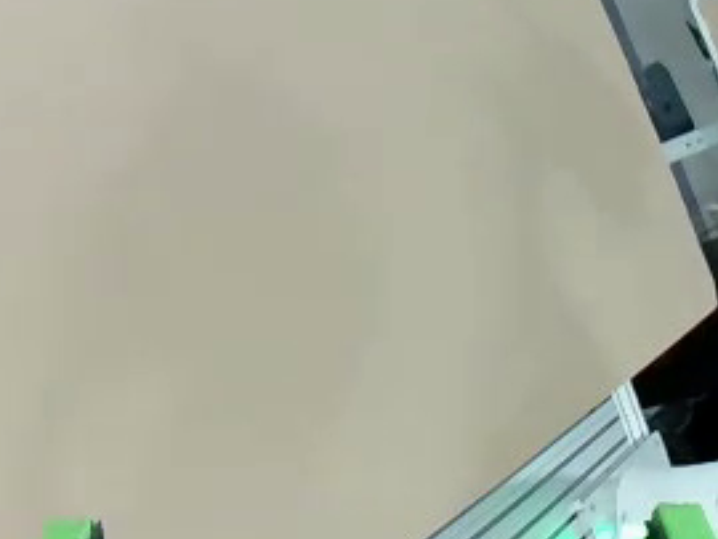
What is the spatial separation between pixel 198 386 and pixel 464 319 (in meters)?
0.283

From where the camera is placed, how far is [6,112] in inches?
20.55

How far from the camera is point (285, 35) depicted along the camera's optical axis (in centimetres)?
72.6

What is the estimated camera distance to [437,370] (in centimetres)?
73.4

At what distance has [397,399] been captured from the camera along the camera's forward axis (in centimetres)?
69.0

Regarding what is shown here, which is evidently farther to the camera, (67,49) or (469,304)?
(469,304)

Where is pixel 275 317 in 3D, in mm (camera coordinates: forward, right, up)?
(628, -55, -31)

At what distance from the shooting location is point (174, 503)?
52.7cm

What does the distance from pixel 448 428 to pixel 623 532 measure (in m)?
0.476

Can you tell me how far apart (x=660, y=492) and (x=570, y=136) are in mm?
431

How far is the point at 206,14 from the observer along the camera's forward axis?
26.24 inches

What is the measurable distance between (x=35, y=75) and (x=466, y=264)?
0.400 m

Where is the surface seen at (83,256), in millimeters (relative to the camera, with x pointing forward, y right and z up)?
(535, -157, 8)

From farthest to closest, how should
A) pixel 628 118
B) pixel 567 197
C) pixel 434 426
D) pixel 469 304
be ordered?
pixel 628 118 > pixel 567 197 > pixel 469 304 > pixel 434 426

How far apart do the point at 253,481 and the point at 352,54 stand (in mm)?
372

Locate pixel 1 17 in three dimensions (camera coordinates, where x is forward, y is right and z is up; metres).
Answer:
(0.537, -0.214, 0.151)

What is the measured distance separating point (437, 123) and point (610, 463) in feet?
1.767

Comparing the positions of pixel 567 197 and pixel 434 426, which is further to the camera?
pixel 567 197

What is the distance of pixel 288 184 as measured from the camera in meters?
0.678

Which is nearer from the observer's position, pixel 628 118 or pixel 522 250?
pixel 522 250

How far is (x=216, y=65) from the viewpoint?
2.163 feet

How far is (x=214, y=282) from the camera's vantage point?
60.0 centimetres

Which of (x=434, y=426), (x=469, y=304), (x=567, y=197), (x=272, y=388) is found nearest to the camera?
(x=272, y=388)
